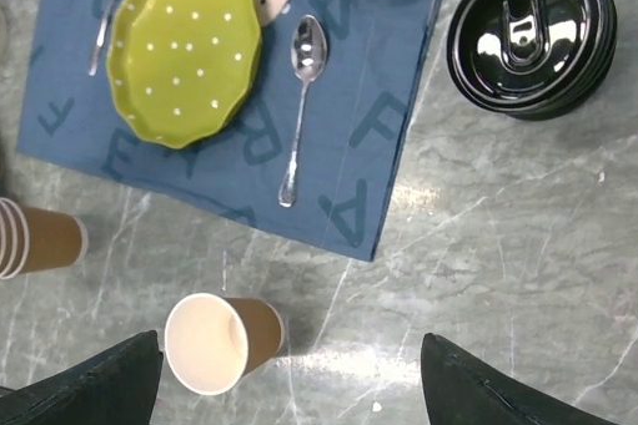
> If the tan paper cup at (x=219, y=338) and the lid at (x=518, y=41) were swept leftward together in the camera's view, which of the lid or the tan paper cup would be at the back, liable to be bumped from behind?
the lid
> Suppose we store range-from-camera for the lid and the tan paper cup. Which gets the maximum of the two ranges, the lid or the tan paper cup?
the tan paper cup
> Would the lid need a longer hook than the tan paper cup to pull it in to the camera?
no
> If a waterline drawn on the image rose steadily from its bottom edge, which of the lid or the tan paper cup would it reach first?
the tan paper cup
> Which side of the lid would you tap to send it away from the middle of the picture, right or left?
left
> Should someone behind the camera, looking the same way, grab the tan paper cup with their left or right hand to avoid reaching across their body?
left
